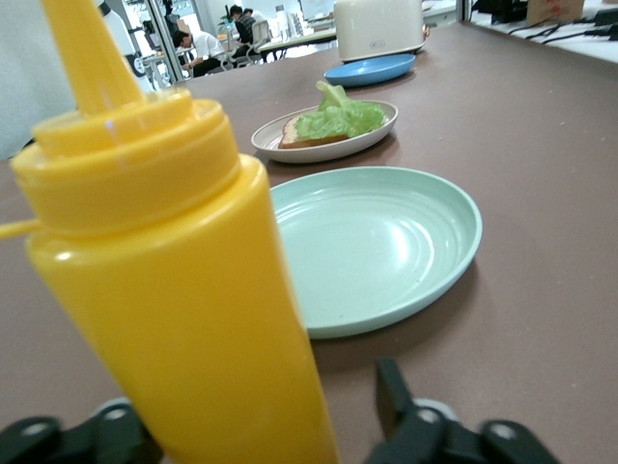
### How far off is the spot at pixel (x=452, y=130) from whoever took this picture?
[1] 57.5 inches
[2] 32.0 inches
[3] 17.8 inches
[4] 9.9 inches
[3]

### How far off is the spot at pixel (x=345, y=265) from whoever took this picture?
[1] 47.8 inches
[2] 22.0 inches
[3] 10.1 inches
[3]

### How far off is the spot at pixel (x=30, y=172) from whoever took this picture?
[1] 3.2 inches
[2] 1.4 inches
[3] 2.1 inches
[3]

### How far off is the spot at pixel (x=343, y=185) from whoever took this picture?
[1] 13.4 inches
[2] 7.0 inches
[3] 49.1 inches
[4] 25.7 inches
[1]

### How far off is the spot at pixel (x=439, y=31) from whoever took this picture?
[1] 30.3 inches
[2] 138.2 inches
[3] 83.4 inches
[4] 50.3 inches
[4]

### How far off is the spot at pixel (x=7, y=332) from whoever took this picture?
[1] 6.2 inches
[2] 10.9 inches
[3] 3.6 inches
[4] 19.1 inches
[2]

